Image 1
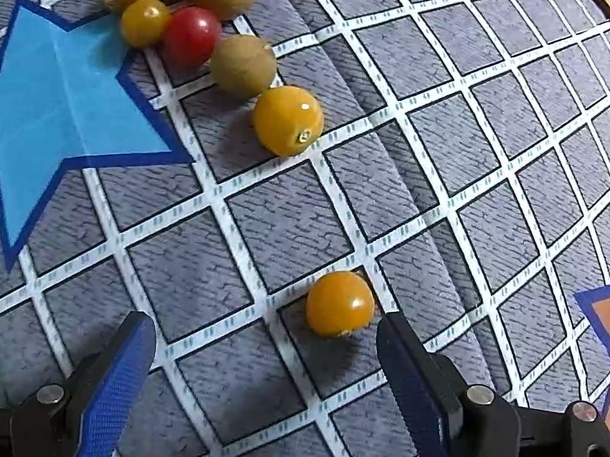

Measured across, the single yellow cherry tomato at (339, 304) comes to 2.3 cm.
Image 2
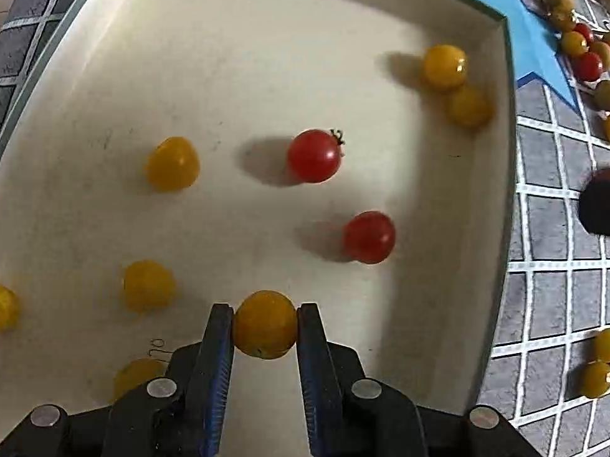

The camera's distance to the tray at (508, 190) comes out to 14.2 cm.
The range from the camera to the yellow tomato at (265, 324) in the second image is 11.1 cm.
